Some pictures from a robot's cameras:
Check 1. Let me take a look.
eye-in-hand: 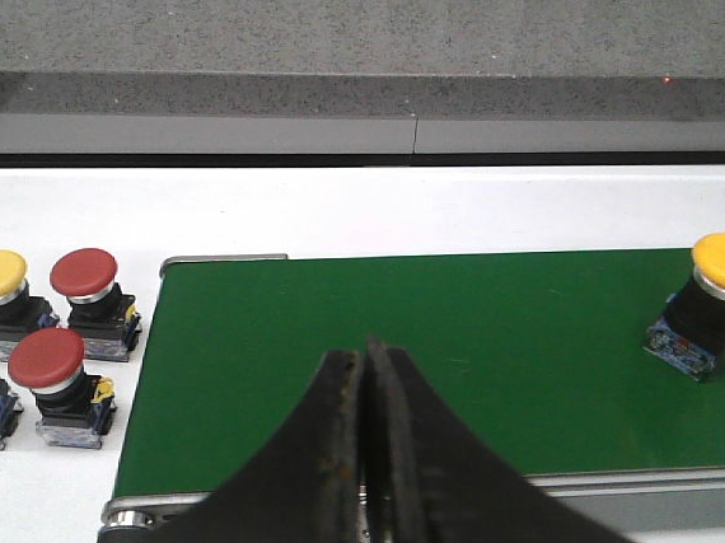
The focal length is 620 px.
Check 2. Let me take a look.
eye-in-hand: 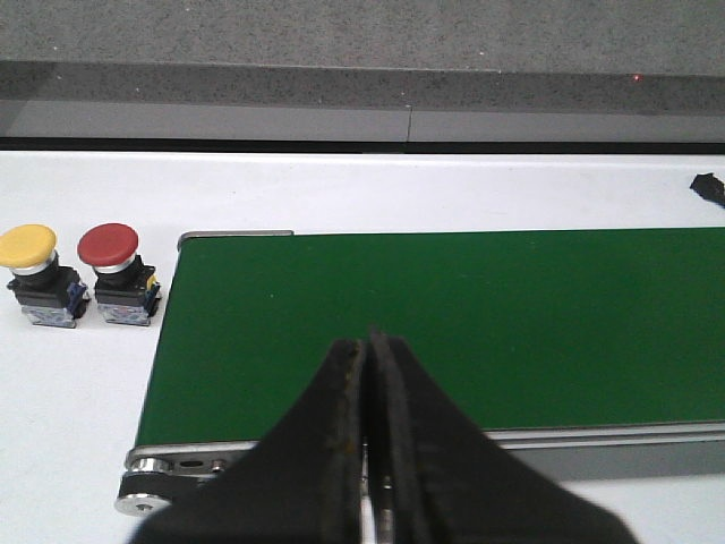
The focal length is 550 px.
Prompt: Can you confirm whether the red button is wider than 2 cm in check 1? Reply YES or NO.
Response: YES

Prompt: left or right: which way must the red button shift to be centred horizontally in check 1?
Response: Right

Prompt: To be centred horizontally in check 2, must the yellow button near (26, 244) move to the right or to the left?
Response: Right

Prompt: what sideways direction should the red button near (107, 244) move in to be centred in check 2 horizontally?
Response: Right

